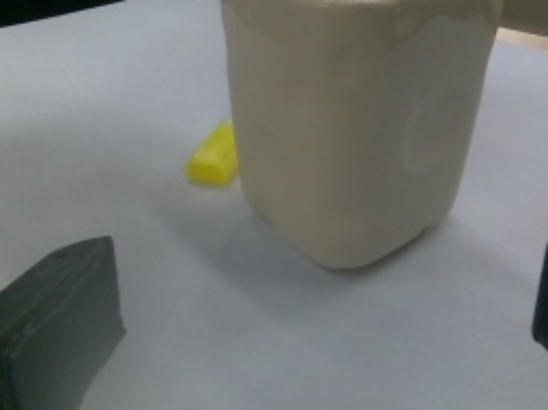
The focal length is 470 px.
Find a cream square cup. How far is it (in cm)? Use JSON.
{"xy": [357, 54], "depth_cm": 13.1}
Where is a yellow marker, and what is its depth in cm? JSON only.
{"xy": [211, 166], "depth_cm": 24.4}
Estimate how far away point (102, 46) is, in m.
0.43
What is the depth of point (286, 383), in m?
0.16
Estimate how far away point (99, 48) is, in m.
0.43
